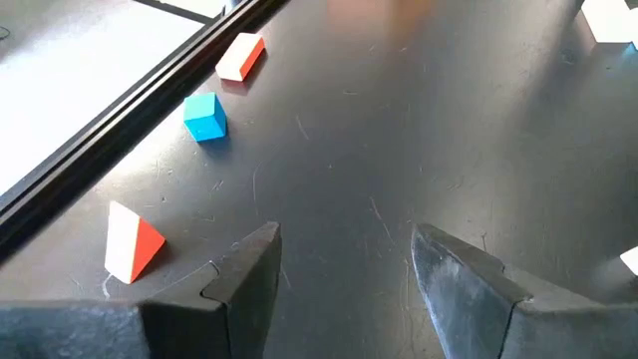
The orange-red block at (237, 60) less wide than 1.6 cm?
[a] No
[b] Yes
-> [a] No
